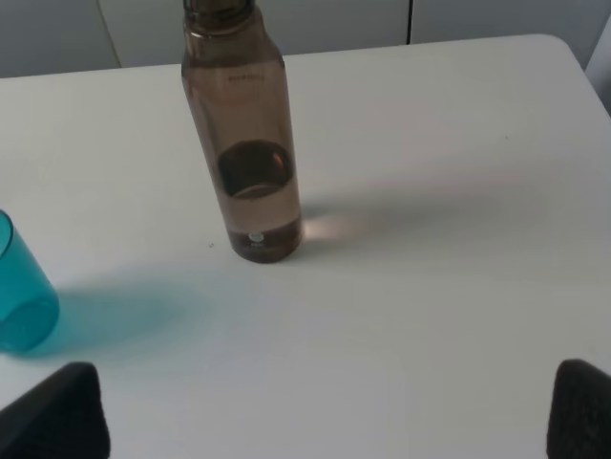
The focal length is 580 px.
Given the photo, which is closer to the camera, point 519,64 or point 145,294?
point 145,294

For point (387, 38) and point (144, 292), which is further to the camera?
point (387, 38)

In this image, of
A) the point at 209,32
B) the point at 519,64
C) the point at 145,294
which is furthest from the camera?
the point at 519,64

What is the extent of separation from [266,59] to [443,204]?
19.7 centimetres

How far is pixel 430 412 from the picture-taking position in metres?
0.327

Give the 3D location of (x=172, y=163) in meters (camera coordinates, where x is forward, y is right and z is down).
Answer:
(0.484, -0.112, -0.056)

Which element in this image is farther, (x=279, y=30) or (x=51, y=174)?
(x=279, y=30)

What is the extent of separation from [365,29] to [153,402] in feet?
1.634

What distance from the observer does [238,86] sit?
0.291 metres

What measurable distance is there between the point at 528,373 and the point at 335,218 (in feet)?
0.549

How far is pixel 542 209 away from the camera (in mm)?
422

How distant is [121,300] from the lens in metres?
0.394

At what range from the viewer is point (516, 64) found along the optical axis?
1.782 ft

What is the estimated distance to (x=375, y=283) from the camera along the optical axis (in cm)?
38.8

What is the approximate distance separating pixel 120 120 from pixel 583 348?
0.411 m

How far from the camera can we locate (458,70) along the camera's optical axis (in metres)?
0.544

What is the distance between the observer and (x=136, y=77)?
0.564 meters

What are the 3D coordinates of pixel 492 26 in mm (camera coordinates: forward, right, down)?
(671, 211, -233)

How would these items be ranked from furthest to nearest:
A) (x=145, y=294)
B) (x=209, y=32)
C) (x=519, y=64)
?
(x=519, y=64) > (x=145, y=294) > (x=209, y=32)

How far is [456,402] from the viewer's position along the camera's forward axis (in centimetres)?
33.0

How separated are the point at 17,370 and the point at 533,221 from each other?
35.7 centimetres

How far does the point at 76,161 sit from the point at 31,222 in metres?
0.070

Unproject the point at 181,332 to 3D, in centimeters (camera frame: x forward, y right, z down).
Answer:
(37.4, -8.1, 6.5)
